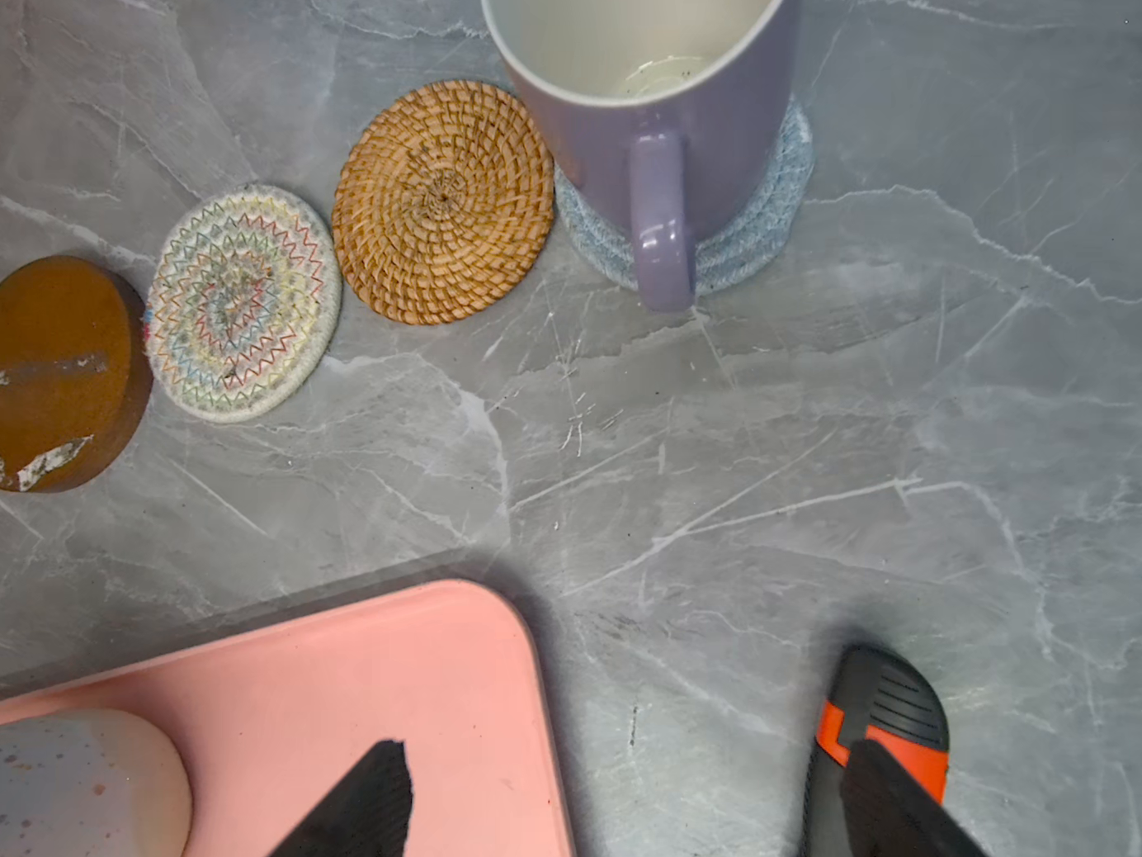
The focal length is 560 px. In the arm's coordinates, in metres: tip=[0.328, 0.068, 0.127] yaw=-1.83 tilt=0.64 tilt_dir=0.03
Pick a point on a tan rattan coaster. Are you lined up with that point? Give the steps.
Tan rattan coaster: at (447, 176)
Where the gripper would land, going straight down: (693, 643)
Error right in the picture ≈ -0.104 m
Error up in the picture ≈ 0.186 m
Picture right, in the arm's axes = (cos(yaw), sin(yaw)) = (cos(-1.83), sin(-1.83)) = (-0.256, -0.967)
Picture up, in the arm's axes = (-sin(yaw), cos(yaw)) = (0.967, -0.256)
Move = error right * picture right + error up * picture up = -0.104 * (-0.256, -0.967) + 0.186 * (0.967, -0.256) = (0.206, 0.053) m
Goal = tip + move = (0.328, 0.068) + (0.206, 0.053) = (0.534, 0.121) m
Length of the move = sqrt(0.206^2 + 0.053^2) = 0.213 m
Lined up (within 0.02 m)? 0.213 >= 0.02, so no
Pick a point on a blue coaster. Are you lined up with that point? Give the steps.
Blue coaster: at (733, 255)
Where the gripper would land, going straight down: (693, 643)
Error right in the picture ≈ 0.019 m
Error up in the picture ≈ 0.139 m
Picture right, in the arm's axes = (cos(yaw), sin(yaw)) = (cos(-1.83), sin(-1.83)) = (-0.256, -0.967)
Picture up, in the arm's axes = (-sin(yaw), cos(yaw)) = (0.967, -0.256)
Move = error right * picture right + error up * picture up = 0.019 * (-0.256, -0.967) + 0.139 * (0.967, -0.256) = (0.130, -0.054) m
Goal = tip + move = (0.328, 0.068) + (0.130, -0.054) = (0.458, 0.014) m
Length of the move = sqrt(0.130^2 + (-0.054)^2) = 0.141 m
Lined up (within 0.02 m)? 0.141 >= 0.02, so no
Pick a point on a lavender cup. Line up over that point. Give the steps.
Lavender cup: at (678, 111)
Where the gripper would land, going straight down: (693, 643)
Error right in the picture ≈ 0.007 m, after correcting for the viewing angle (in raw pixels, the point is left of the landing spot)
Error up in the picture ≈ 0.136 m
Picture right, in the arm's axes = (cos(yaw), sin(yaw)) = (cos(-1.83), sin(-1.83)) = (-0.256, -0.967)
Picture up, in the arm's axes = (-sin(yaw), cos(yaw)) = (0.967, -0.256)
Move = error right * picture right + error up * picture up = 0.007 * (-0.256, -0.967) + 0.136 * (0.967, -0.256) = (0.130, -0.042) m
Goal = tip + move = (0.328, 0.068) + (0.130, -0.042) = (0.458, 0.026) m
Length of the move = sqrt(0.130^2 + (-0.042)^2) = 0.137 m
Lined up to begin with (within 0.02 m)? 0.137 >= 0.02, so no
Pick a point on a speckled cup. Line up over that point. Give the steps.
Speckled cup: at (23, 823)
Where the gripper would land, going straight down: (693, 643)
Error right in the picture ≈ -0.206 m
Error up in the picture ≈ -0.047 m
Picture right, in the arm's axes = (cos(yaw), sin(yaw)) = (cos(-1.83), sin(-1.83)) = (-0.256, -0.967)
Picture up, in the arm's axes = (-sin(yaw), cos(yaw)) = (0.967, -0.256)
Move = error right * picture right + error up * picture up = -0.206 * (-0.256, -0.967) + (-0.047) * (0.967, -0.256) = (0.007, 0.211) m
Goal = tip + move = (0.328, 0.068) + (0.007, 0.211) = (0.335, 0.279) m
Length of the move = sqrt(0.007^2 + 0.211^2) = 0.211 m
Lined up to begin with (within 0.02 m)? 0.211 >= 0.02, so no
